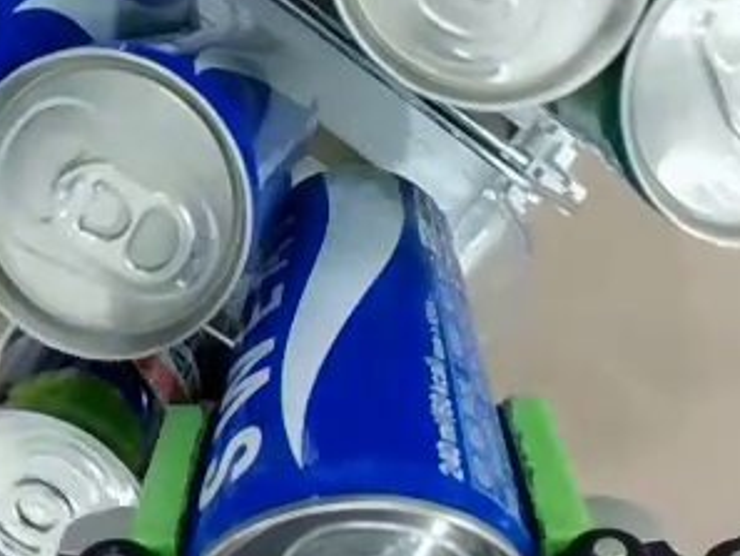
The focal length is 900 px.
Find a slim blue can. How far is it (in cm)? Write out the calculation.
Location: (332, 382)
Opposite edges: (207, 442), (508, 455)
Span in the image = √((508 - 207)² + (455 - 442)²) = 301 px
True span ≈ 4.4 cm
Distance = focal length · true span / span in the image = 900 · 4.4 / 301 = 13.2 cm
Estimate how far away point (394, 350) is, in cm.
13.6
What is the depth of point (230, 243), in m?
0.14
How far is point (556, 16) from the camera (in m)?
0.14
